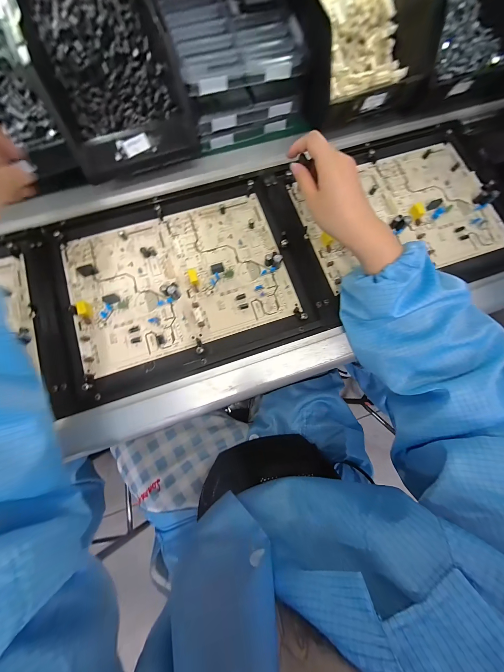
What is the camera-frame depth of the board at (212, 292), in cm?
33.7
